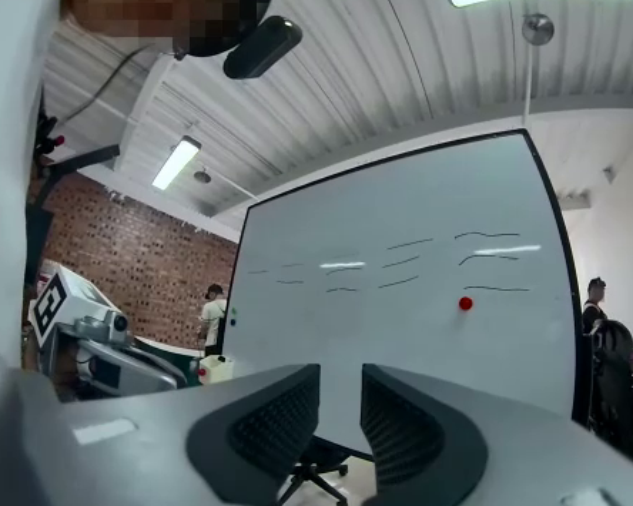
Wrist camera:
(1) What depth does the camera see the spot at pixel (417, 64) at?
(a) 2.36 m
(b) 1.08 m
Solution: b
(2) Can you measure the small red magnet located at (465, 305) to the whiteboard located at (381, 328)?
(a) 0.18 m
(b) 0.10 m
Solution: a
(3) Looking at this photo, what's the depth of the small red magnet located at (465, 305)?
(a) 0.54 m
(b) 0.35 m
Solution: b
(4) Which is farther from the spot the photo was taken from, the spot at pixel (374, 379) or the whiteboard located at (381, 328)?
(a) the spot at pixel (374, 379)
(b) the whiteboard located at (381, 328)
Solution: b
(5) which one closer to camera, the spot at pixel (513, 348) or the spot at pixel (391, 443)?
(a) the spot at pixel (391, 443)
(b) the spot at pixel (513, 348)
Solution: a
(6) From where the camera stands, is the spot at pixel (395, 419) or the spot at pixel (342, 344) closer?
(a) the spot at pixel (342, 344)
(b) the spot at pixel (395, 419)
Solution: b
